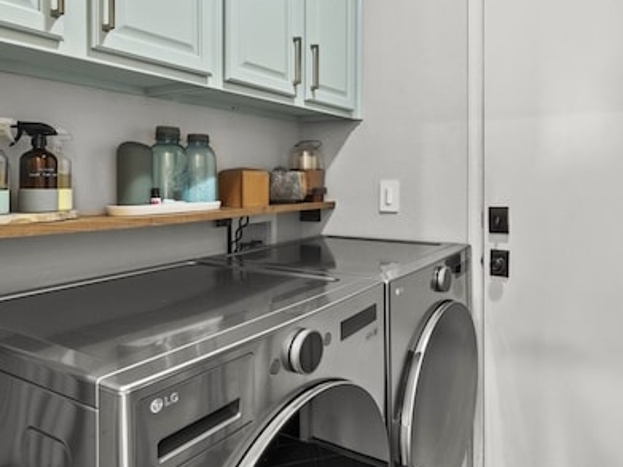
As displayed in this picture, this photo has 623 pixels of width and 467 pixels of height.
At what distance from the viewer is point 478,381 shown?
1811mm

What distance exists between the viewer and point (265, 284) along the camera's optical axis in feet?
4.18

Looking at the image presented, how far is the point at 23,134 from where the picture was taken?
1.29m

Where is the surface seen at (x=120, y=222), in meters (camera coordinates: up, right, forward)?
(0.03, -0.46, 1.28)

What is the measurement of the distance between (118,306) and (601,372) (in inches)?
58.5

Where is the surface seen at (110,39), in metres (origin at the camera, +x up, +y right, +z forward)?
(0.43, -0.43, 1.11)

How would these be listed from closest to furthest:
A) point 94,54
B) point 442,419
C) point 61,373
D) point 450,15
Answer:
1. point 61,373
2. point 94,54
3. point 442,419
4. point 450,15

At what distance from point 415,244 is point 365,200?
318mm

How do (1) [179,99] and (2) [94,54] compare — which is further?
(1) [179,99]

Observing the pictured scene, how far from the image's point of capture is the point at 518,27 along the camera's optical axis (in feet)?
5.35

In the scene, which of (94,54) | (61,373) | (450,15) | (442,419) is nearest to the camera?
(61,373)

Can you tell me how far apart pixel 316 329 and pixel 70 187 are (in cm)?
74

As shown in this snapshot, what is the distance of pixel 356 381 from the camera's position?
3.59ft

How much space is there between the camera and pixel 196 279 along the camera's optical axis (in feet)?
4.61

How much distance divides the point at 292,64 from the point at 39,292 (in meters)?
0.96

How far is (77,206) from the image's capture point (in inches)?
56.0

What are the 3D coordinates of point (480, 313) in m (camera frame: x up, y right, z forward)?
(-0.30, 0.64, 1.82)

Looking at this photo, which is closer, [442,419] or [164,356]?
[164,356]

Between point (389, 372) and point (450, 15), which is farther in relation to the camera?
point (450, 15)

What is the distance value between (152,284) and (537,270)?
1.25m

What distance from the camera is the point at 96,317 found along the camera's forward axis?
1037 millimetres

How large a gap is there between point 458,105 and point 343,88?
0.45m

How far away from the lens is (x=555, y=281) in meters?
1.64
